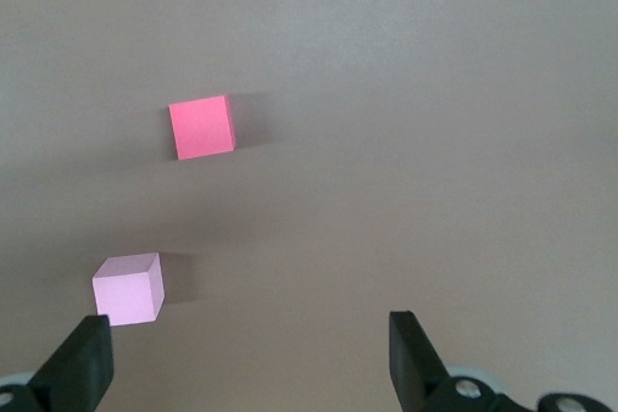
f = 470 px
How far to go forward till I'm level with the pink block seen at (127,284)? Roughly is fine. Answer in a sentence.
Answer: Counting only the direction the gripper points, the pink block seen at (127,284) is ahead of the jaw tips by 344 millimetres.
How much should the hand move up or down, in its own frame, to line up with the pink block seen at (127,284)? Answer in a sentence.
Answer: For the arm to point straight at the pink block seen at (127,284), its up/down shift in gripper coordinates is 133 millimetres down.
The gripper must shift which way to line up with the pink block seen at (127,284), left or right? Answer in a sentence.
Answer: To reach the pink block seen at (127,284), the hand has to go left.
